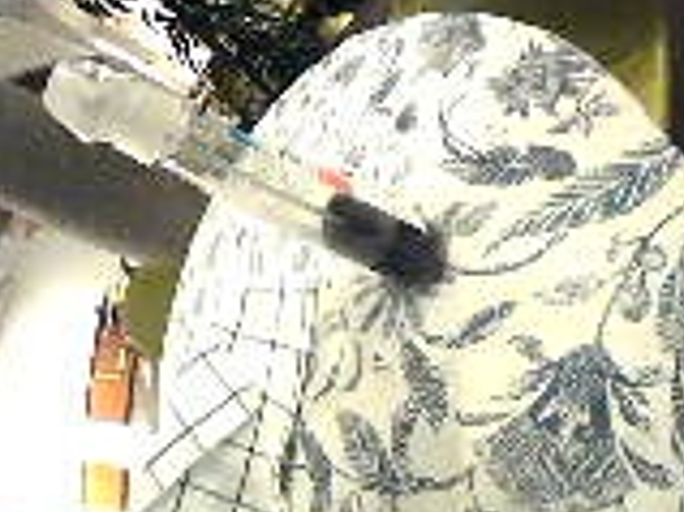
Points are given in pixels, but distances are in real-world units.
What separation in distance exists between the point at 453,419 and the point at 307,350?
15.7 centimetres

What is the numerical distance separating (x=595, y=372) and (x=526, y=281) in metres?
0.062

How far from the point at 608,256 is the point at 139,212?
6.343ft

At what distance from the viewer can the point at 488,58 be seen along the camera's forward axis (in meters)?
0.229

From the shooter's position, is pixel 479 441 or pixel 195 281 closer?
pixel 479 441

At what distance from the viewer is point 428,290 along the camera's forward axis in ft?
0.704

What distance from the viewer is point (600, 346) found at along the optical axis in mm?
123

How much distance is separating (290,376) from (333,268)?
0.113m

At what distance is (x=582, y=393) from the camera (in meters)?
0.123

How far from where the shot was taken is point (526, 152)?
18.3 cm

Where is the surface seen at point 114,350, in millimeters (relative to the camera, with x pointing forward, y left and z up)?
(4890, 3973, -1652)

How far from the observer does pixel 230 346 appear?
13.95 inches

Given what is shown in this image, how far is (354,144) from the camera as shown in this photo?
1.136 ft

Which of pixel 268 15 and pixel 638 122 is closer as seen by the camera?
pixel 638 122

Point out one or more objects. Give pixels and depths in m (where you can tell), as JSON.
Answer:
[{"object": "clear spray bottle", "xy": [187, 135]}, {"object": "blue floral tablecloth", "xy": [531, 367], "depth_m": 0.147}]

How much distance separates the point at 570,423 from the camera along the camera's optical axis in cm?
12.3

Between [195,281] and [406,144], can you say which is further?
[195,281]

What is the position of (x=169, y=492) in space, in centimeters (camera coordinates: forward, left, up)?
(25.1, 17.1, -22.7)
